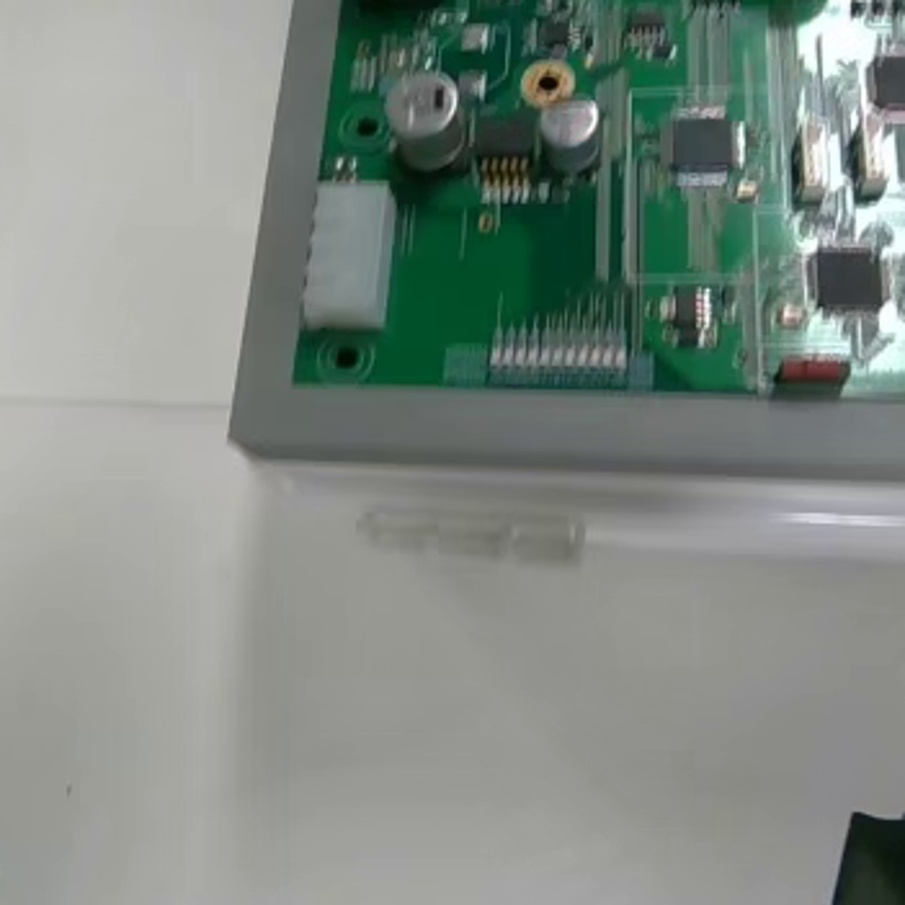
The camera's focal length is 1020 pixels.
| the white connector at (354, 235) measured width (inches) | 0.5 |
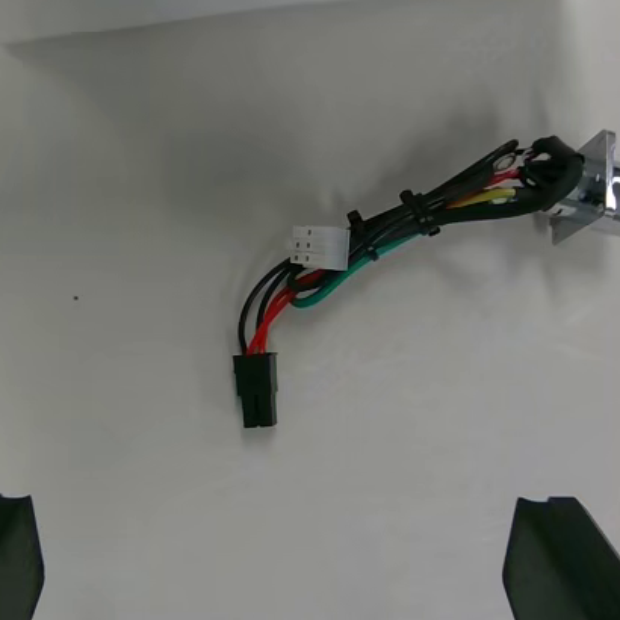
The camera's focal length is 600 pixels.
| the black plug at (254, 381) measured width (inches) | 0.5 |
